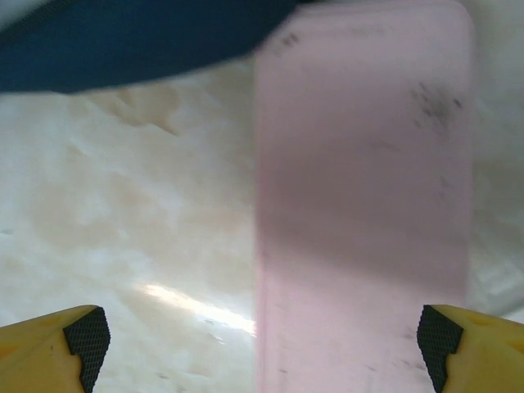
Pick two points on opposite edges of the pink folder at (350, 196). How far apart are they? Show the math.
Actual span ≈ 10.4 cm
Edge pixels: (259, 196), (470, 196)
Apparent span = 470 − 259 = 211 px
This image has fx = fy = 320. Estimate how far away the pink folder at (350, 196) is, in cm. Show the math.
Depth = focal length × actual span ÷ apparent span = 320 × 10.4 ÷ 211 = 15.8 cm
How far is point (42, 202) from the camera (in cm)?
20.2
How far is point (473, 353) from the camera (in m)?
0.070
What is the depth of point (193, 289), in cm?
18.4
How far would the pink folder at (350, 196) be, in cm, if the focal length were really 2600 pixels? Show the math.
Depth = focal length × actual span ÷ apparent span = 2600 × 10.4 ÷ 211 = 128.2 cm
